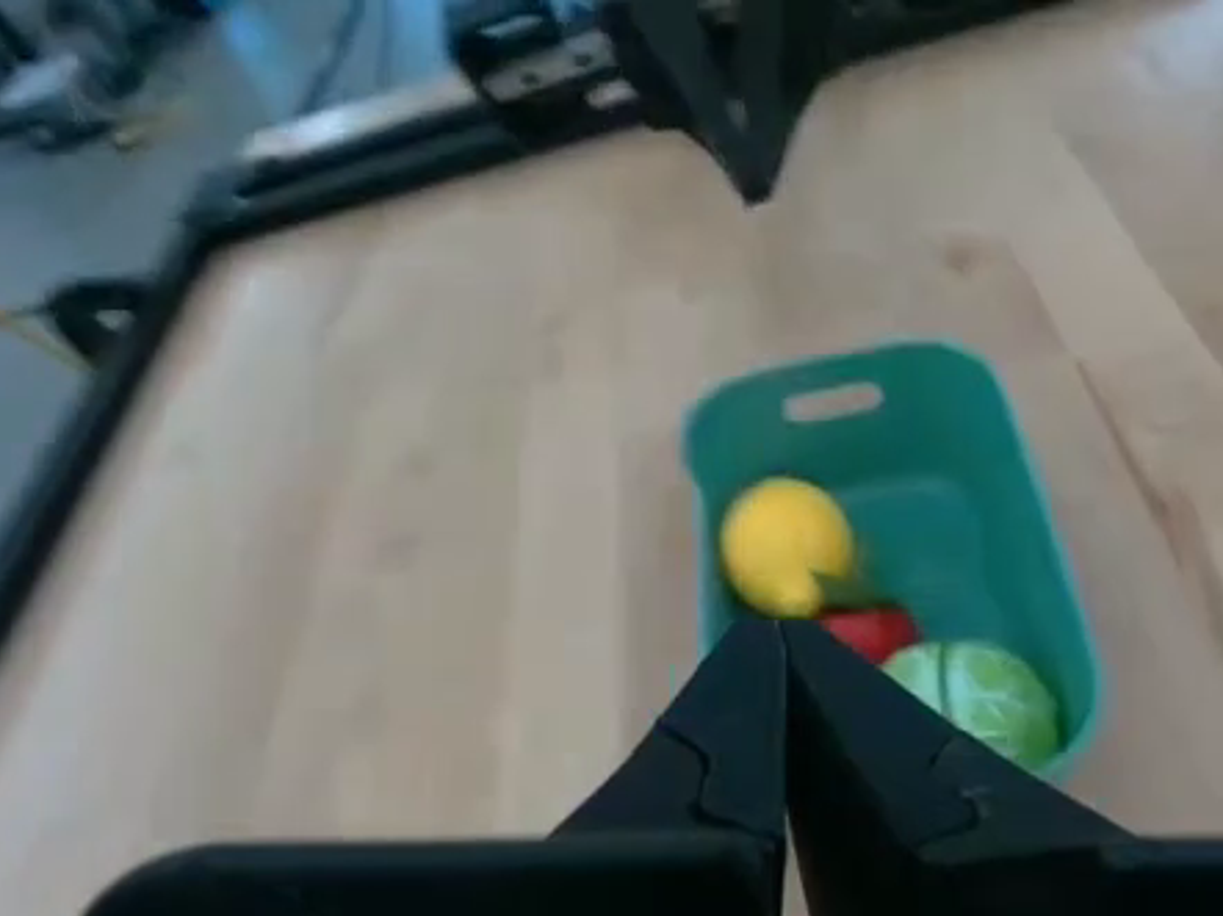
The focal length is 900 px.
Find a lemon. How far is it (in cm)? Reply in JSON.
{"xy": [787, 529], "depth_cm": 27.8}
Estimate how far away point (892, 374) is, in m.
0.298
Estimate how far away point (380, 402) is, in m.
0.448
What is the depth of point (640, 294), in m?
0.449
